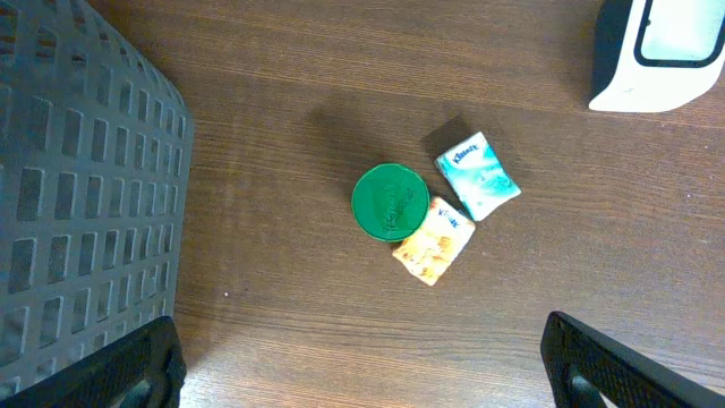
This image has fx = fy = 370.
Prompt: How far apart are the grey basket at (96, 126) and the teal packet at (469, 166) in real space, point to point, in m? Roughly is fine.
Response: about 0.30 meters

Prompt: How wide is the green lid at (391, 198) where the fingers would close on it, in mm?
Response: about 64 millimeters

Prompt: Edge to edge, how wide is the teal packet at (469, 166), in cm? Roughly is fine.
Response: about 5 centimeters

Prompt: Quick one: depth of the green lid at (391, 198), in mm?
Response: about 310 millimeters

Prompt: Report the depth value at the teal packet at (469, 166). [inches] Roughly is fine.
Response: about 14 inches

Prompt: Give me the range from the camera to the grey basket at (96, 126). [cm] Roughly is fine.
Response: about 24 centimeters

